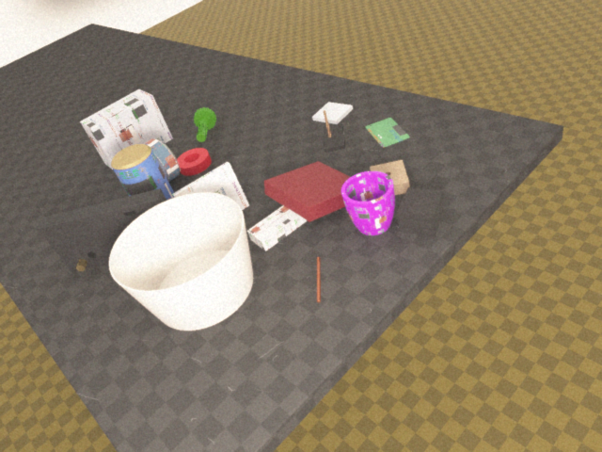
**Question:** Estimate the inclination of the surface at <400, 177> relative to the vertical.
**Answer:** About 89 degrees.

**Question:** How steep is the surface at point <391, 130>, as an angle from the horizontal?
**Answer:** About 0 degrees.

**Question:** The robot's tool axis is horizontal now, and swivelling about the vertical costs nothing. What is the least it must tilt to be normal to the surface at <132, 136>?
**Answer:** About 0 degrees.

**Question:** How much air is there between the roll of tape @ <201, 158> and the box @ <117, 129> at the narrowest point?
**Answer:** About 0.114 m.

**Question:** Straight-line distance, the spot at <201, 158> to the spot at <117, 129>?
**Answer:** About 0.198 m.

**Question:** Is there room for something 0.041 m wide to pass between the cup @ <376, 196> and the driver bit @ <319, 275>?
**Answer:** Yes.

